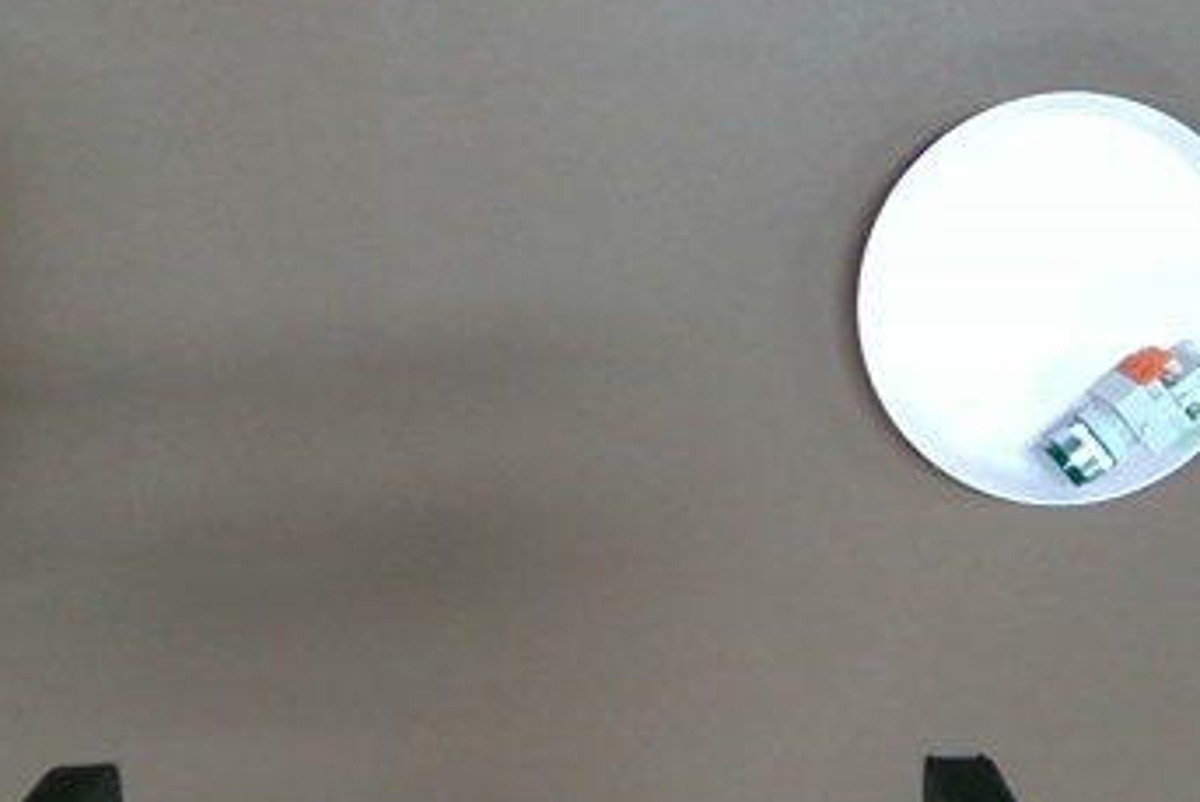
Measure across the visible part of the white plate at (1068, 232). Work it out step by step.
True size: about 18.2 cm
Edges: (1065, 96), (1065, 502)
Size in pixels = 502 - 96 = 406 px
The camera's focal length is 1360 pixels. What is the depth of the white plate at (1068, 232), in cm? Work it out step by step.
Distance = focal length * true size / size in pixels = 1360 * 18.2 / 406 = 61.0 cm
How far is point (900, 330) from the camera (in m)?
0.612
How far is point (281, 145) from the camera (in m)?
0.612
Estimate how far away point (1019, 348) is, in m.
0.615
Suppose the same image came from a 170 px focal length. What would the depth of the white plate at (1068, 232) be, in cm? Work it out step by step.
Distance = focal length * true size / size in pixels = 170 * 18.2 / 406 = 7.6 cm
